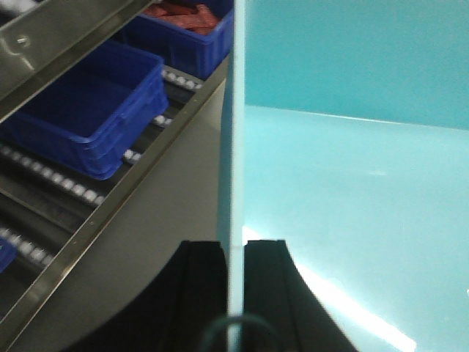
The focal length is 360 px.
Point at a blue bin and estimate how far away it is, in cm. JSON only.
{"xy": [116, 88], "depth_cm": 106.4}
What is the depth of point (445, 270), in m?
0.219
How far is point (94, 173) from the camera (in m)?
0.928
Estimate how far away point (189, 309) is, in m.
0.078
